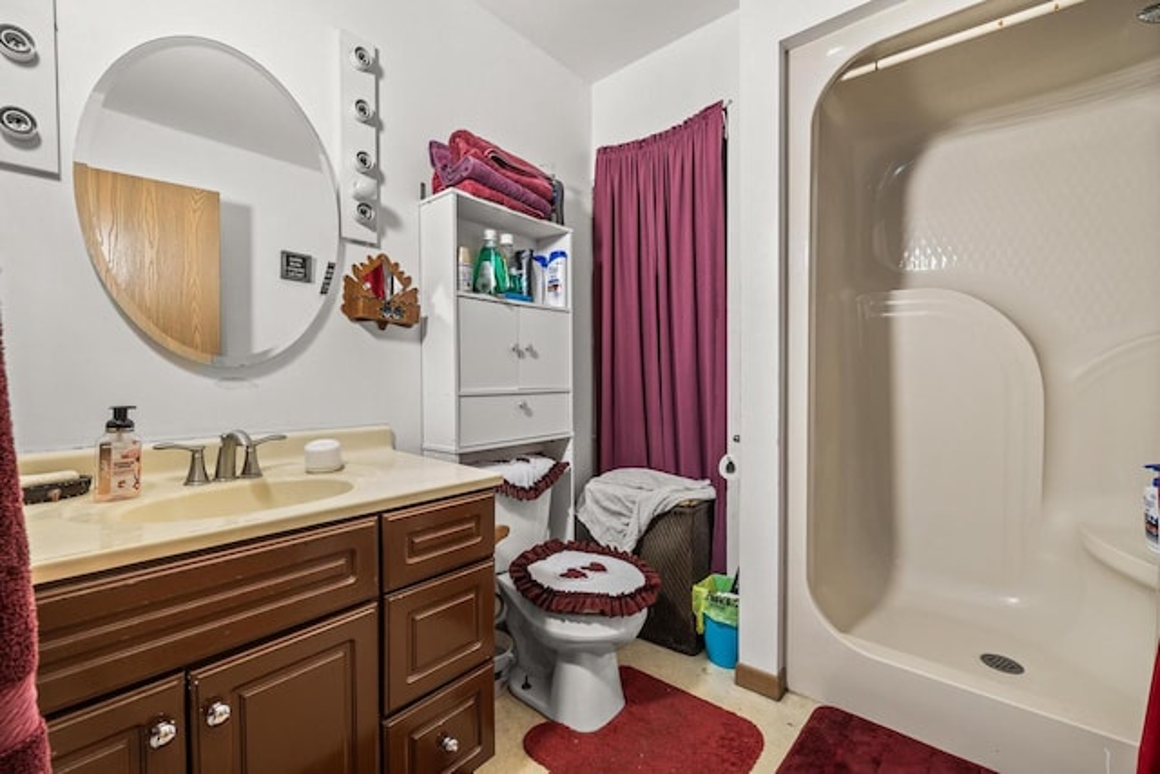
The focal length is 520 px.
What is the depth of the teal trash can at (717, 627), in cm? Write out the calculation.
Endpoints: (715, 573), (715, 665)
True span ≈ 32.1 cm
Apparent span = 665 − 573 = 92 px
Depth = focal length × true span ÷ apparent span = 520 × 32.1 ÷ 92 = 181.4 cm
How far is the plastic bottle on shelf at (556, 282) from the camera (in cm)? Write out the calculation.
Endpoints: (556, 250), (556, 307)
True span ≈ 22.6 cm
Apparent span = 307 − 250 = 57 px
Depth = focal length × true span ÷ apparent span = 520 × 22.6 ÷ 57 = 206.2 cm
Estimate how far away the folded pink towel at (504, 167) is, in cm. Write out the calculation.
Endpoints: (448, 139), (553, 188)
True span ≈ 40.1 cm
Apparent span = √((553 − 448)² + (188 − 139)²) = 116 px
Depth = focal length × true span ÷ apparent span = 520 × 40.1 ÷ 116 = 179.8 cm
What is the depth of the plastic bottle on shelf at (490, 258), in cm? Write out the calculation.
Endpoints: (492, 229), (489, 295)
True span ≈ 23.3 cm
Apparent span = √((492 − 489)² + (295 − 229)²) = 66 px
Depth = focal length × true span ÷ apparent span = 520 × 23.3 ÷ 66 = 183.6 cm
